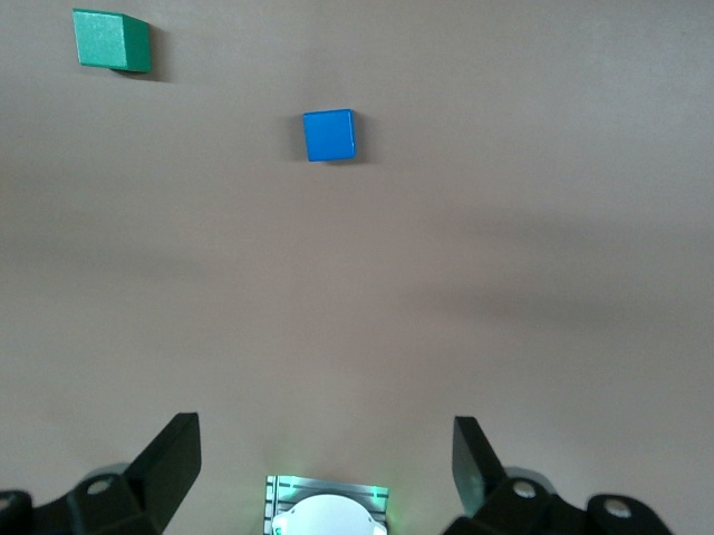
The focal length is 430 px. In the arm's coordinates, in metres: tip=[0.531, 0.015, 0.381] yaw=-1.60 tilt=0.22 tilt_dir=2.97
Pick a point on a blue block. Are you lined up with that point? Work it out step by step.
Blue block: pixel (330, 127)
Going straight down, the gripper lands at: (357, 214)
Offset right in the picture ≈ -0.026 m
Offset up in the picture ≈ 0.102 m
Picture right, in the arm's axes = (cos(yaw), sin(yaw)) = (cos(-1.60), sin(-1.60)) = (-0.029, -1.000)
Picture up, in the arm's axes = (-sin(yaw), cos(yaw)) = (1.000, -0.029)
Move = offset right × picture right + offset up × picture up = -0.026 × (-0.029, -1.000) + 0.102 × (1.000, -0.029) = (0.103, 0.023) m
New position = tip + move = (0.531, 0.015) + (0.103, 0.023) = (0.634, 0.038) m
Length of the move = √(0.103² + 0.023²) = 0.106 m
Lined up (within 0.02 m)? 0.106 ≥ 0.02, so no
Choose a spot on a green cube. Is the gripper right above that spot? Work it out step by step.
Green cube: pixel (113, 39)
Going straight down, the gripper lands at: (357, 214)
Offset right in the picture ≈ -0.237 m
Offset up in the picture ≈ 0.187 m
Picture right, in the arm's axes = (cos(yaw), sin(yaw)) = (cos(-1.60), sin(-1.60)) = (-0.029, -1.000)
Picture up, in the arm's axes = (-sin(yaw), cos(yaw)) = (1.000, -0.029)
Move = offset right × picture right + offset up × picture up = -0.237 × (-0.029, -1.000) + 0.187 × (1.000, -0.029) = (0.194, 0.232) m
New position = tip + move = (0.531, 0.015) + (0.194, 0.232) = (0.725, 0.247) m
Length of the move = √(0.194² + 0.232²) = 0.302 m
Lined up (within 0.02 m)? 0.302 ≥ 0.02, so no
